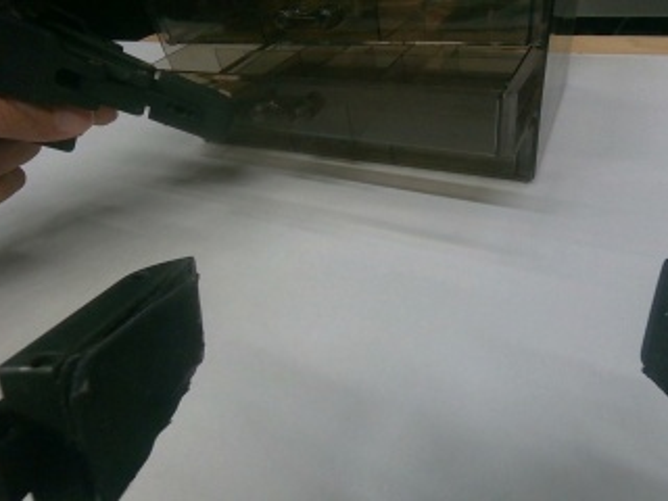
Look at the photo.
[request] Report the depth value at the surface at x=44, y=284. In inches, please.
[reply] around 9.9 inches
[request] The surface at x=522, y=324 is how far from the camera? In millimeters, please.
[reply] around 171 millimeters
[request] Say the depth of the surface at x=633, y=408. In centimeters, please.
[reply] around 13.9 centimeters
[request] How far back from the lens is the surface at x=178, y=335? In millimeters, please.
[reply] around 79 millimeters
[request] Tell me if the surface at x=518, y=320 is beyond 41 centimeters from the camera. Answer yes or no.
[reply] no
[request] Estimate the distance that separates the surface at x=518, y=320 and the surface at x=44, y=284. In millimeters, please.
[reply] around 237 millimeters
